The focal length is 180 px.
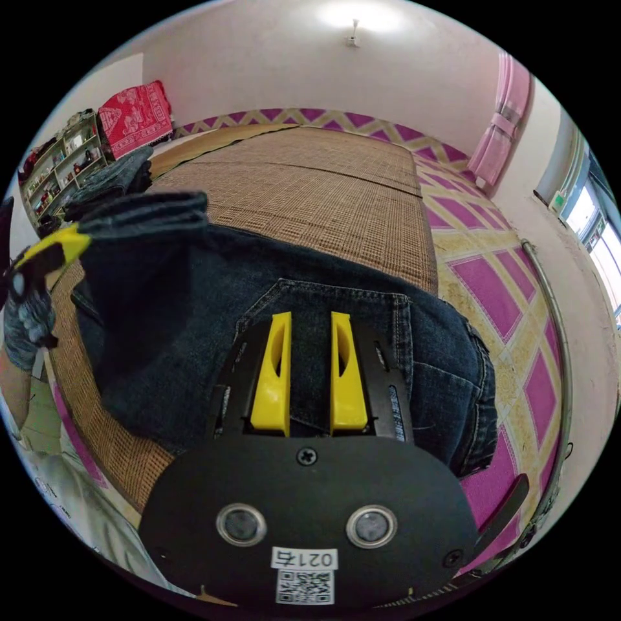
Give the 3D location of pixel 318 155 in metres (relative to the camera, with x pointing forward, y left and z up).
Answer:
(0.578, -0.024, 0.650)

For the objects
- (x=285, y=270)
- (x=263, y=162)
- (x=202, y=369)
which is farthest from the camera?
(x=263, y=162)

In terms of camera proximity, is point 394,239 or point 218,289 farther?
point 394,239

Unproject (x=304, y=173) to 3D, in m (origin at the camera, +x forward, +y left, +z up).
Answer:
(0.447, 0.025, 0.418)

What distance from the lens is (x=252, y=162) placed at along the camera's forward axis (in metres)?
0.502

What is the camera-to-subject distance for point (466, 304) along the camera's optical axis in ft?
0.855

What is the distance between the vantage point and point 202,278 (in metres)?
0.226

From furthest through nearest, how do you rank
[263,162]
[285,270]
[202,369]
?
[263,162] → [285,270] → [202,369]

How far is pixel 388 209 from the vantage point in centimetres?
37.1

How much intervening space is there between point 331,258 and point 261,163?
0.562 metres

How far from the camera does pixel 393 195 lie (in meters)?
0.423

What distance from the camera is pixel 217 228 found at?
27.2 cm

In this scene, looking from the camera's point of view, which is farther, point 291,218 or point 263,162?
point 263,162

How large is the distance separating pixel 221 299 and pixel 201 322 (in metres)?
0.038

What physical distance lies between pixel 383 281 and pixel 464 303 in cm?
18.8

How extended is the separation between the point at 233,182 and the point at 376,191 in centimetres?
39.8

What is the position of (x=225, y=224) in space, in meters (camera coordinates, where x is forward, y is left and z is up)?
(0.299, 0.166, 0.172)

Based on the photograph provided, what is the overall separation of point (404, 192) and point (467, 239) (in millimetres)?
237

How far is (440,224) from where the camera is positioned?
15.25 inches

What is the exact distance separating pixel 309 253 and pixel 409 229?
250 millimetres

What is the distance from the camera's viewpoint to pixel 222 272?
0.234 m

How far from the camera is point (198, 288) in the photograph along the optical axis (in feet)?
0.713
